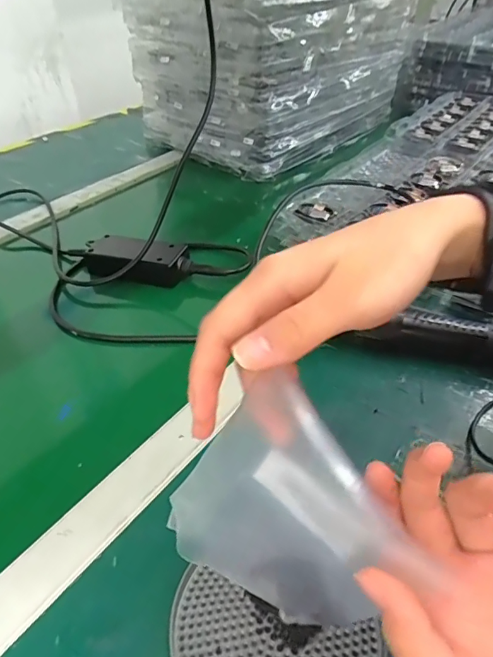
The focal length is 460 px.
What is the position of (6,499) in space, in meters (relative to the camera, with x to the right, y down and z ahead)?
(-0.402, 0.286, 0.771)

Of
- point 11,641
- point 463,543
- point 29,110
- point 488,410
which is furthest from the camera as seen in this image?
point 29,110

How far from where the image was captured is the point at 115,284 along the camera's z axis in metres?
0.55

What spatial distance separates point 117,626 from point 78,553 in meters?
0.05

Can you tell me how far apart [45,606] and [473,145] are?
0.78m

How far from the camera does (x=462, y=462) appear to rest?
1.150 ft

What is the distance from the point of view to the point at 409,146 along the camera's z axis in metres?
0.72

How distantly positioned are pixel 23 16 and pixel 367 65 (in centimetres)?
111.2

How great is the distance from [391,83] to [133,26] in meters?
0.51

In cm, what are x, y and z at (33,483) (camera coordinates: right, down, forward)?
(-36.9, 26.8, 79.5)

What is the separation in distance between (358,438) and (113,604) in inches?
8.03

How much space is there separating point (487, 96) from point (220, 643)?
0.98 metres

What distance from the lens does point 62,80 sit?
1.49 meters

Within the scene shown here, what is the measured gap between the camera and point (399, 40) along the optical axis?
2.849ft

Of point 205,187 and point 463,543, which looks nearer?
point 463,543

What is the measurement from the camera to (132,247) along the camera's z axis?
552 mm

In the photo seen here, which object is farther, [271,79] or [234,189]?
[234,189]

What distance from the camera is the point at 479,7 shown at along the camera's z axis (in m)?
1.73

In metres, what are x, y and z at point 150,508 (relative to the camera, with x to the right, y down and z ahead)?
(-0.067, 0.125, 0.321)

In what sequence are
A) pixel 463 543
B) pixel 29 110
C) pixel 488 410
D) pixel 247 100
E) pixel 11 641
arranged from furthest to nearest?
pixel 29 110 → pixel 247 100 → pixel 488 410 → pixel 11 641 → pixel 463 543

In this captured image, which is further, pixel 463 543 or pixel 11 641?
pixel 11 641

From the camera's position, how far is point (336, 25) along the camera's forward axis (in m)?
0.69

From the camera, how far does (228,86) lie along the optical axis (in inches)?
26.42
